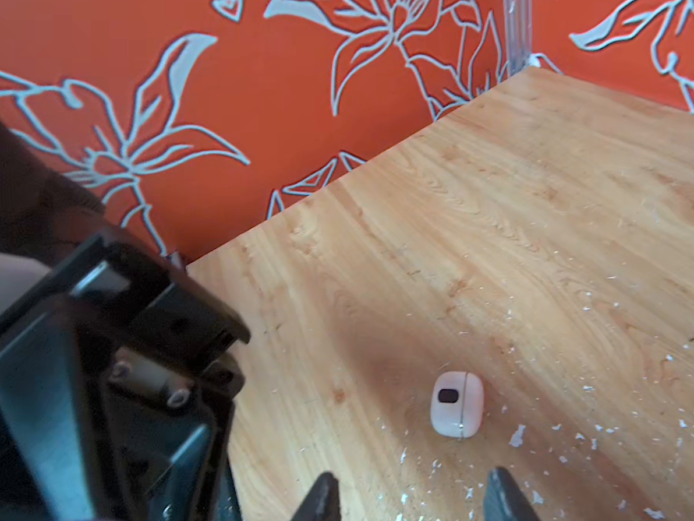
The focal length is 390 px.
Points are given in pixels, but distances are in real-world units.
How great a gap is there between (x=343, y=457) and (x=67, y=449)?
292mm

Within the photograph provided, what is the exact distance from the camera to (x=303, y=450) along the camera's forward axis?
377 millimetres

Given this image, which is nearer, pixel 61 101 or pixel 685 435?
pixel 685 435

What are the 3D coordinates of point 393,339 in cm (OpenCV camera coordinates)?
(5.3, 8.0, 42.1)

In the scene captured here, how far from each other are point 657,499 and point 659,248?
24.1cm

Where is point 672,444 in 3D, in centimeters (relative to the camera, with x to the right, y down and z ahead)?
(24.8, 13.2, 25.9)

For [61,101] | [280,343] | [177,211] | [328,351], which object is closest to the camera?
[328,351]

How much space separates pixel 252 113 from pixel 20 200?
497 millimetres

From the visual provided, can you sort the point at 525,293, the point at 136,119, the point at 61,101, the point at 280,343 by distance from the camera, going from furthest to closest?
1. the point at 136,119
2. the point at 61,101
3. the point at 280,343
4. the point at 525,293

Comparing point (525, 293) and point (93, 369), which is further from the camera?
point (525, 293)

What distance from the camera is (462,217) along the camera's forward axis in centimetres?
51.1

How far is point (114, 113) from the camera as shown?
0.58 m

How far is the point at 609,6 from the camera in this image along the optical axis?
553 mm

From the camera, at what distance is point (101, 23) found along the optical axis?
0.53m

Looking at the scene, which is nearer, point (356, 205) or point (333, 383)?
point (333, 383)

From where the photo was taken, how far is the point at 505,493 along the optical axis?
0.251 ft

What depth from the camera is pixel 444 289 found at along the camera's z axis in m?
0.44

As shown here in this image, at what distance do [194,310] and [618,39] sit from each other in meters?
0.73

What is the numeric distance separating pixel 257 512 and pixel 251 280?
28.8 cm

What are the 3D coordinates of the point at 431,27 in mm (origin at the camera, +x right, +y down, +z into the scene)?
(152, -386, 680)

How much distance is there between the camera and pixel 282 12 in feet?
1.93

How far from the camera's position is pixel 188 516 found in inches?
4.50

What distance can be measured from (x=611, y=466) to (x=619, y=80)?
1.960 feet
